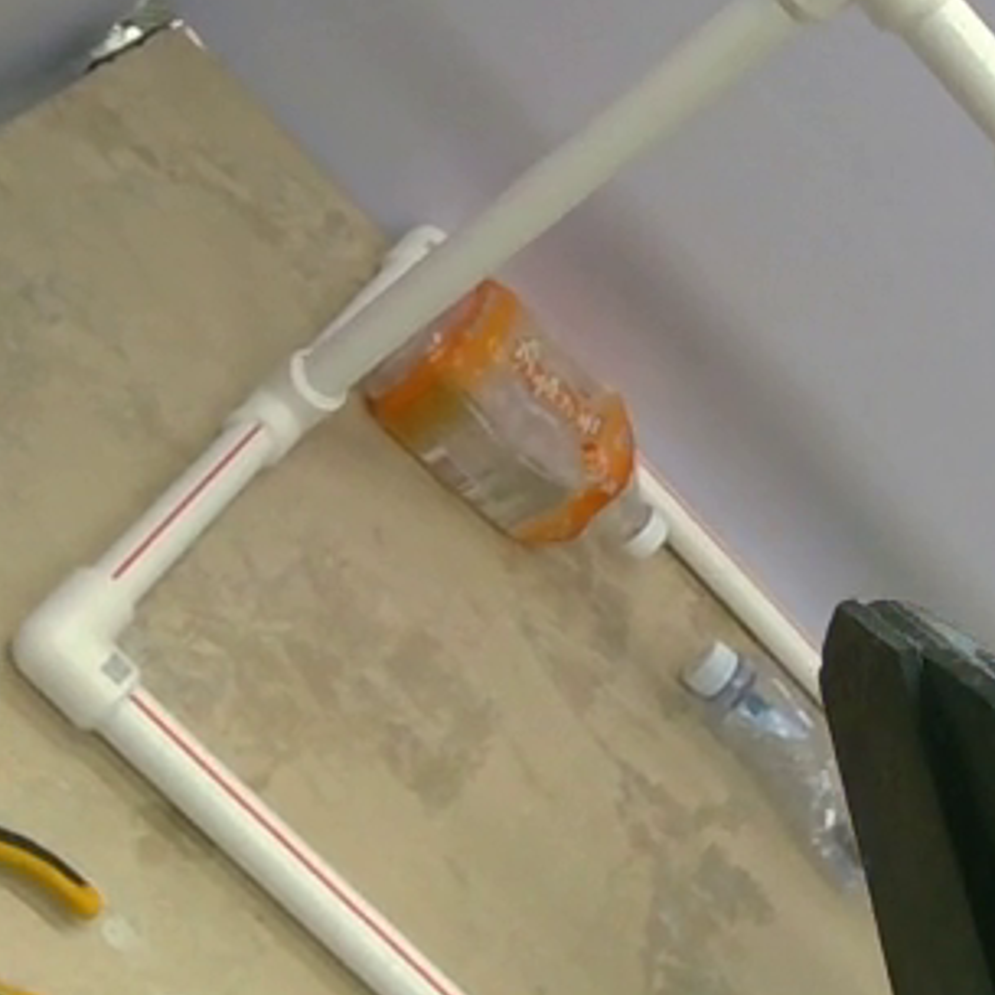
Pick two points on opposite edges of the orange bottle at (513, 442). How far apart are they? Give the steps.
Real span ≈ 10.0 cm
Opposite edges: (463, 495), (581, 373)
Span in pixels = √((581 − 463)² + (495 − 373)²) = 170 px
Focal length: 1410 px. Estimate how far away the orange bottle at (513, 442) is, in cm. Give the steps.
Depth = focal length × real span ÷ span in pixels = 1410 × 10.0 ÷ 170 = 82.9 cm
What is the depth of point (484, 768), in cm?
71.3
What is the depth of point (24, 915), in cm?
52.4
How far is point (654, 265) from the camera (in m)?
0.84
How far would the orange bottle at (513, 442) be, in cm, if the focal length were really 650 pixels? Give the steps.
Depth = focal length × real span ÷ span in pixels = 650 × 10.0 ÷ 170 = 38.2 cm
